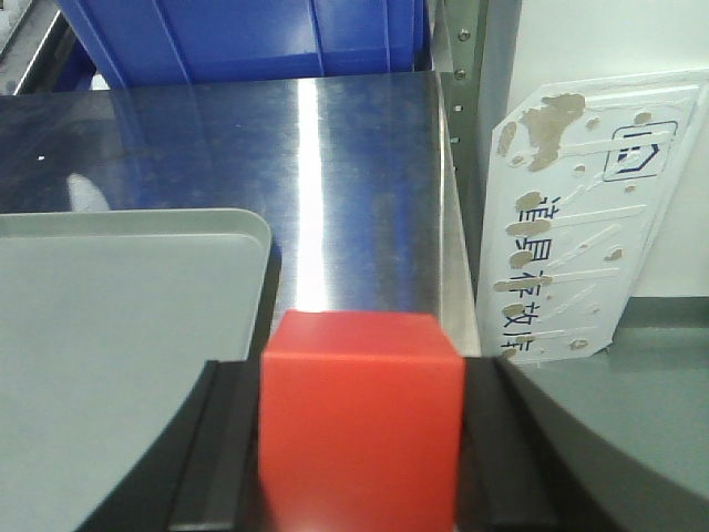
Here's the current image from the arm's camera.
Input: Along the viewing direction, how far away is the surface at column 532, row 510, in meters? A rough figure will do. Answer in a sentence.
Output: That's 0.07 m.
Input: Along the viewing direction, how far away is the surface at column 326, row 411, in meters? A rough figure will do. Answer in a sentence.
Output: That's 0.08 m.
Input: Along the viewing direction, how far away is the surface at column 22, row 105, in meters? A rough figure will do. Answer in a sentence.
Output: That's 0.54 m.
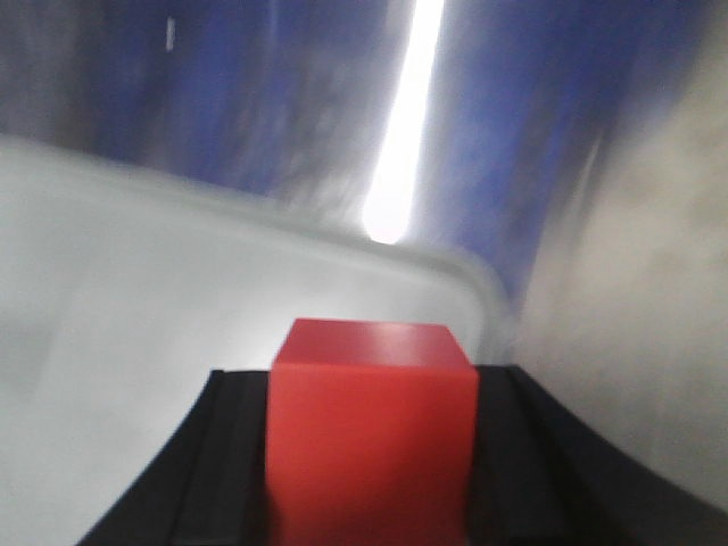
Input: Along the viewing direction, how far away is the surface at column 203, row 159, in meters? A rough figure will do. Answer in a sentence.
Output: That's 0.32 m.
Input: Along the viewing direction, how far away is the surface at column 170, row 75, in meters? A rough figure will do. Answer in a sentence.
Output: That's 0.33 m.
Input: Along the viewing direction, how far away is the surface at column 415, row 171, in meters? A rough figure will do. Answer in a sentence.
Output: That's 0.30 m.
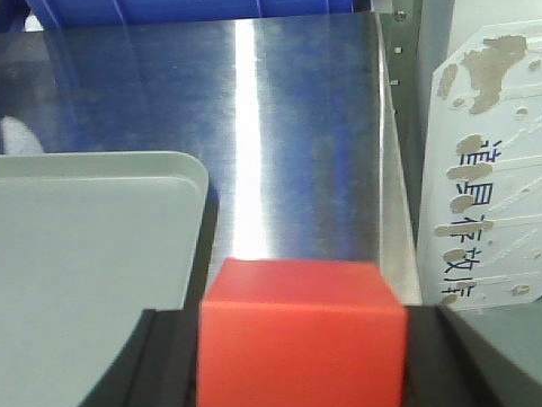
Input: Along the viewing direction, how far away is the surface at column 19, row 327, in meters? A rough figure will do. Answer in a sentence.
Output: That's 0.33 m.
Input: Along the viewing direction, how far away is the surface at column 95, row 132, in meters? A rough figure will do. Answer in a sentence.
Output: That's 0.44 m.
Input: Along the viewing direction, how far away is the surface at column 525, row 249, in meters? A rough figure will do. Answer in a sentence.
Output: That's 1.05 m.
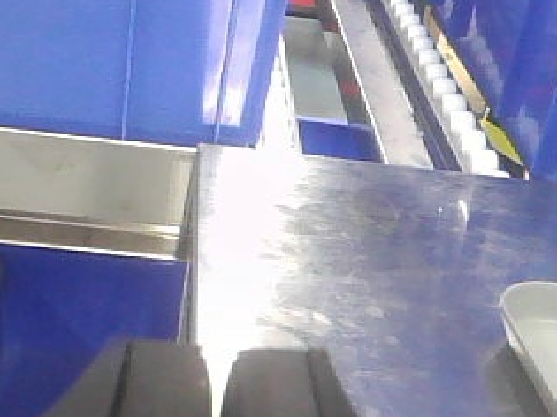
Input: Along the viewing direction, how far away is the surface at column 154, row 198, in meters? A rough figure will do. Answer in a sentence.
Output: That's 0.64 m.
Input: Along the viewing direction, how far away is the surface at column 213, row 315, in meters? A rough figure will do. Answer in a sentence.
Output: That's 0.42 m.
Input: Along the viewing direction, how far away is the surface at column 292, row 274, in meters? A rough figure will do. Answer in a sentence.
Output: That's 0.46 m.
